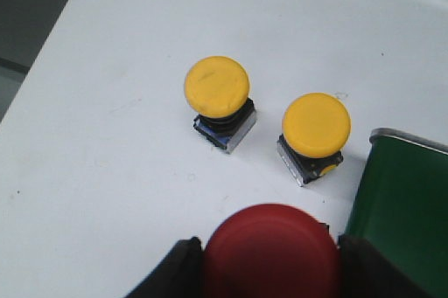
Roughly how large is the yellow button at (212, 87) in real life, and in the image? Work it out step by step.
True size ≈ 3.7 cm
Edges: (185, 87), (248, 87)
Size in pixels = 248 - 185 = 63 px
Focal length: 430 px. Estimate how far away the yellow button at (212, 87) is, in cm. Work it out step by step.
Depth = focal length × true size / size in pixels = 430 × 3.7 / 63 = 25.3 cm
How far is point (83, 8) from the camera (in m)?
0.35
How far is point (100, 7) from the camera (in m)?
0.35
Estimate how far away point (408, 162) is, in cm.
23.8
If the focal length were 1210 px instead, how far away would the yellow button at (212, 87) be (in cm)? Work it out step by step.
Depth = focal length × true size / size in pixels = 1210 × 3.7 / 63 = 71.1 cm
